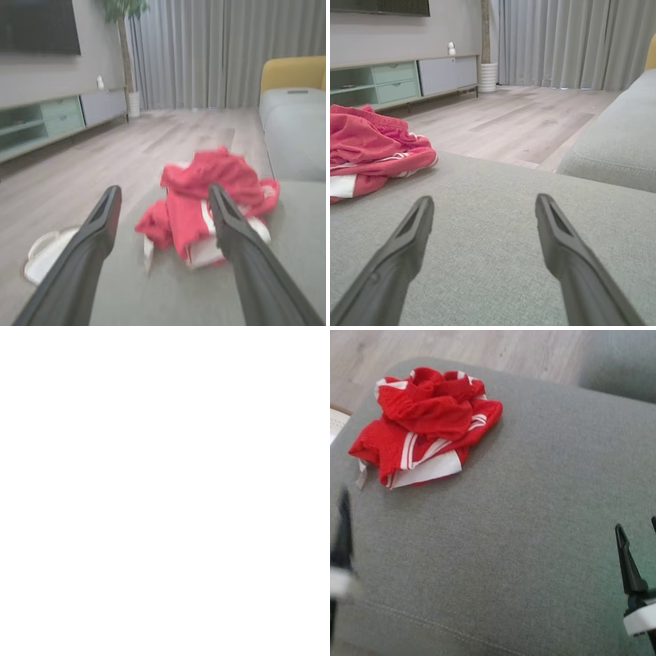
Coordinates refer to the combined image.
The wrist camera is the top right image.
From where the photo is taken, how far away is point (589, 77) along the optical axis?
11.846 ft

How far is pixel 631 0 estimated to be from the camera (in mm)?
3092

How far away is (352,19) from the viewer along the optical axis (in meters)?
2.167

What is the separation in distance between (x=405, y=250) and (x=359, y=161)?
315 mm

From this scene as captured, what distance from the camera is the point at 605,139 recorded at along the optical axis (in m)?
0.626

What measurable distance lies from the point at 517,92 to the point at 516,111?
1170 millimetres

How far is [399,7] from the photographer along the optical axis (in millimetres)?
2422

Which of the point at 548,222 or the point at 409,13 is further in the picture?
the point at 409,13

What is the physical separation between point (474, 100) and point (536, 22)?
160.1 centimetres

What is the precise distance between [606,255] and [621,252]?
15 millimetres

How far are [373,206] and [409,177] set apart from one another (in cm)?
9.0

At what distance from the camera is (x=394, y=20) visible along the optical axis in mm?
2511

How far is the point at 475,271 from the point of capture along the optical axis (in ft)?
0.719

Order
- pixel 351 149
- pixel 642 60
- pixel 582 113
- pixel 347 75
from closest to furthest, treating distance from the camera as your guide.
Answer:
pixel 351 149, pixel 347 75, pixel 582 113, pixel 642 60

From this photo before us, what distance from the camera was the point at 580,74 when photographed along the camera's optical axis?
11.992ft

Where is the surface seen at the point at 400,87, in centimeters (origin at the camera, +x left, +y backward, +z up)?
(83.9, -228.6, 68.0)

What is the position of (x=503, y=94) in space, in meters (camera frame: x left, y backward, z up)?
(-0.133, -3.389, 0.884)

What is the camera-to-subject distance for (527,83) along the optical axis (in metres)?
4.080

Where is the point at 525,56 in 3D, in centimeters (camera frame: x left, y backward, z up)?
(-48.7, -396.9, 159.7)

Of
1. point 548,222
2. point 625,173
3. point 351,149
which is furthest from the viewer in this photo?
point 625,173

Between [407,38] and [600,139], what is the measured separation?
266.3 cm

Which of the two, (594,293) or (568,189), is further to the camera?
(568,189)
